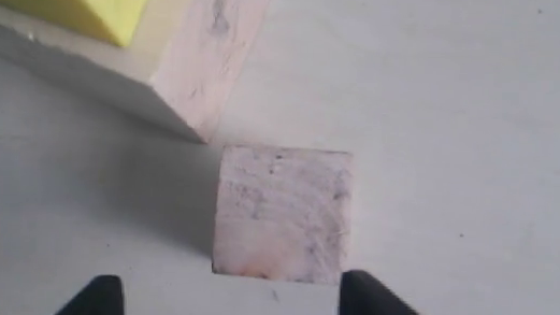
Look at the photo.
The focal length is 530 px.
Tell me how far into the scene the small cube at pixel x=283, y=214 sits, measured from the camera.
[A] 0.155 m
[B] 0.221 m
[A] 0.155 m
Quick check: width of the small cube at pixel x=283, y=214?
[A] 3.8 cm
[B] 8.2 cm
[A] 3.8 cm
